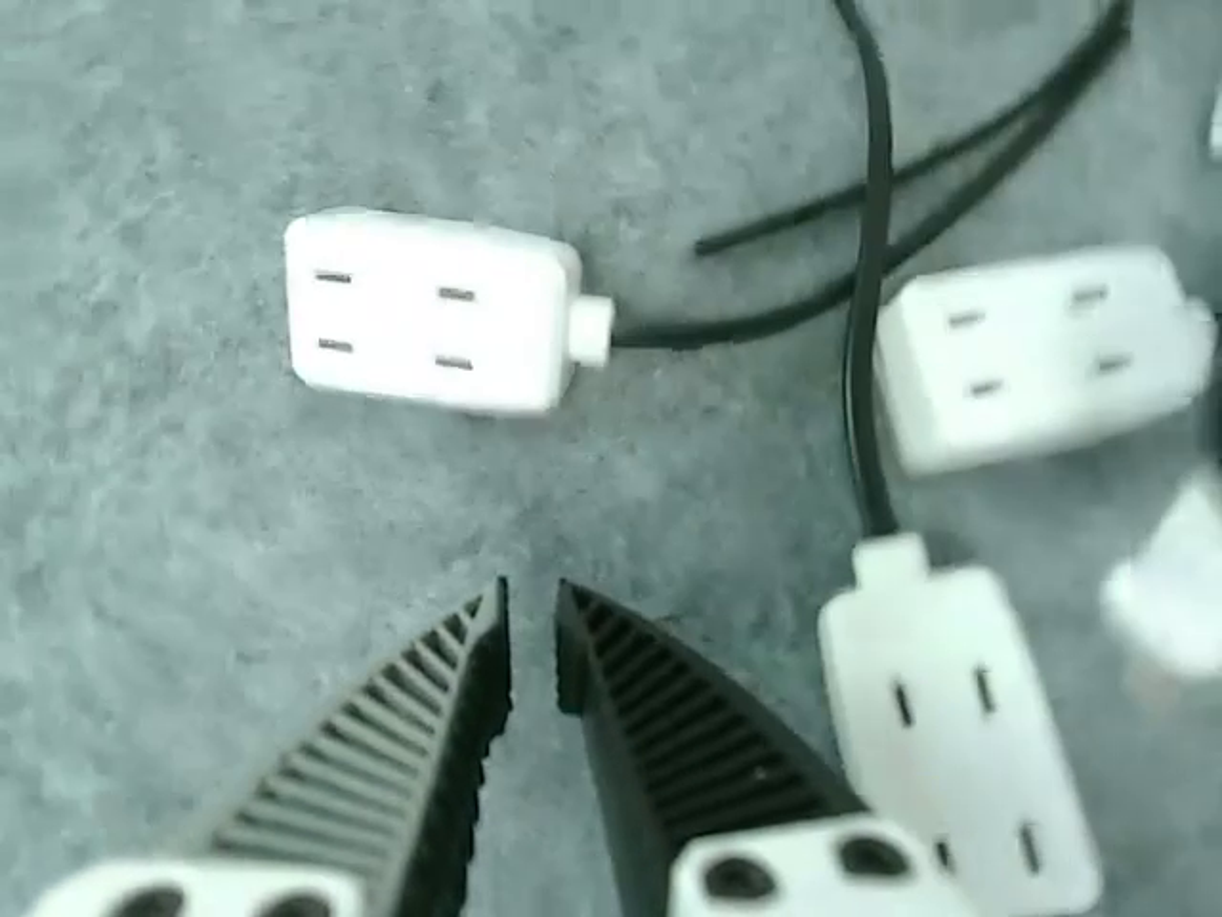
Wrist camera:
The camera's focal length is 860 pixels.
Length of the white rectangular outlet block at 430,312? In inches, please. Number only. 2.2
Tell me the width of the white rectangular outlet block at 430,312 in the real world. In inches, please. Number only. 1.3
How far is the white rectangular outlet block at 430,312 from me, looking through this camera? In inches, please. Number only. 5.8
